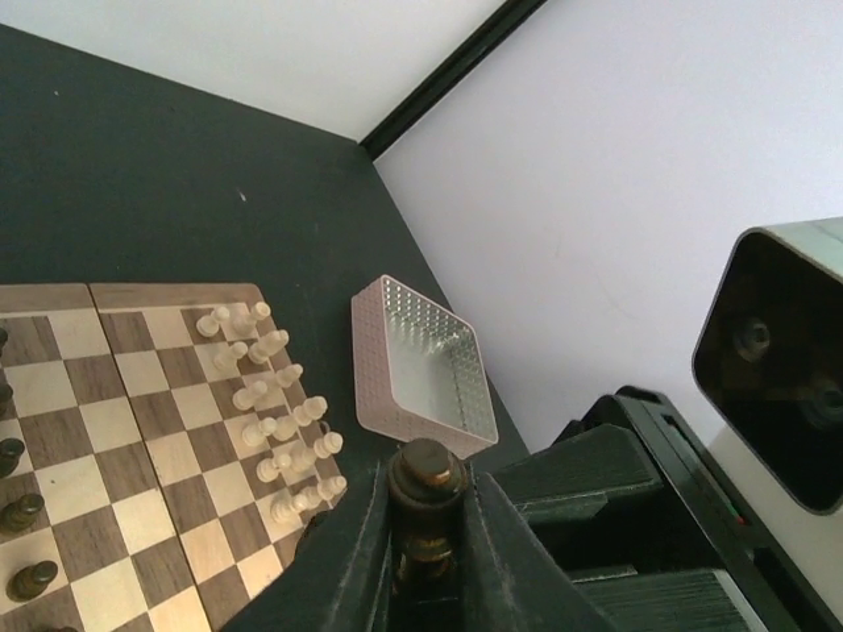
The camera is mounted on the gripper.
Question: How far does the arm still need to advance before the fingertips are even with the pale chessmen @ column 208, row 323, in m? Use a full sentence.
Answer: Measured along the approach axis, the fingertips are short of the pale chessmen @ column 208, row 323 by 0.277m.

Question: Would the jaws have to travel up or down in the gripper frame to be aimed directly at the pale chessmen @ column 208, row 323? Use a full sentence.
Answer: To aim directly at the pale chessmen @ column 208, row 323, the end effector must shift, in its own frame, down.

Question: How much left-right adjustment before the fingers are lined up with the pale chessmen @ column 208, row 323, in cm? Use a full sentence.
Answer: Seen from the wrist camera, the pale chessmen @ column 208, row 323 is offset from the fingertips by 16.8cm left.

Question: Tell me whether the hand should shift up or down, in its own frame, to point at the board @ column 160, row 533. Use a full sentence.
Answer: For pointing at the board @ column 160, row 533, the required vertical shift in the end effector's frame is down.

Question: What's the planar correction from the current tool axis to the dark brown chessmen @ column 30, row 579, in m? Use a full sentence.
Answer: Aligning the claw with the dark brown chessmen @ column 30, row 579 in the tool frame takes 0.178m left and 0.133m down.

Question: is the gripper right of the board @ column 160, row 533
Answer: yes

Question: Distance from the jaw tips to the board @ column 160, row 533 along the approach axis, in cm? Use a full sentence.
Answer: Along where the gripper points, the separation between its tips and the board @ column 160, row 533 is 14.1cm.

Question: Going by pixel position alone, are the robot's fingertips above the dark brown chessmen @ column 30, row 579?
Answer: Yes.

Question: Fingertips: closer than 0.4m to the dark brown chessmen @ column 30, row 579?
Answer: yes

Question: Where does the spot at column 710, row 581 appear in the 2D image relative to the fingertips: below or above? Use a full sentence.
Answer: In the 2D image, the spot at column 710, row 581 is below the fingertips.

